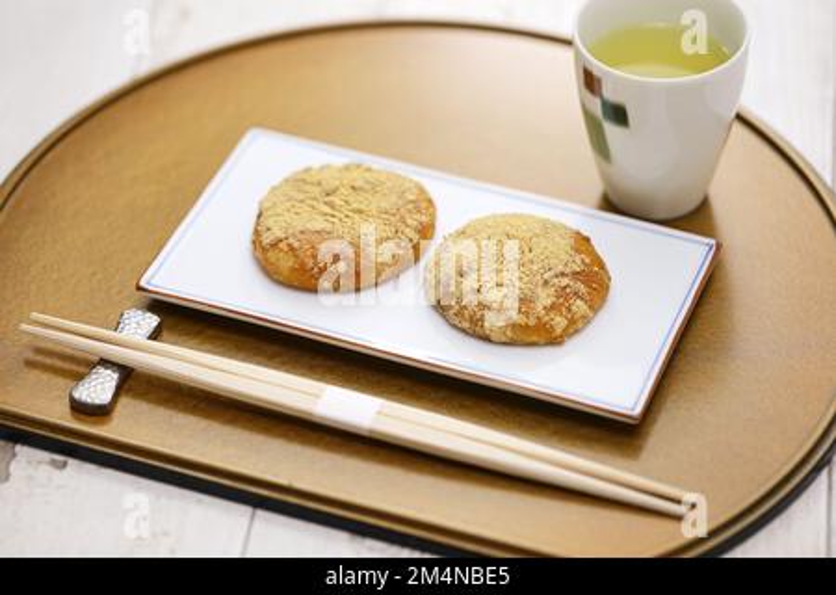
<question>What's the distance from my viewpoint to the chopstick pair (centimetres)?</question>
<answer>56.2 centimetres</answer>
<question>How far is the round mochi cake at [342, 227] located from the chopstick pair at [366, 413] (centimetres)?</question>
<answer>7.7 centimetres</answer>
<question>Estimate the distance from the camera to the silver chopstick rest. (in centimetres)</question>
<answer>58.9 centimetres</answer>
